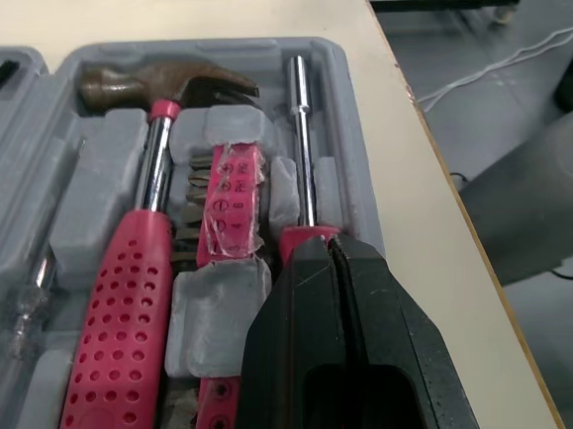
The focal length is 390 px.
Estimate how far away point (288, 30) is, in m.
0.201
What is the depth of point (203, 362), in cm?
9.0
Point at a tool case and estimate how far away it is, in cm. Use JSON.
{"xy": [58, 164], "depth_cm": 13.2}
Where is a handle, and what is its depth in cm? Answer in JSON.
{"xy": [107, 420], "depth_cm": 8.6}
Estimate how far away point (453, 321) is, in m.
0.112
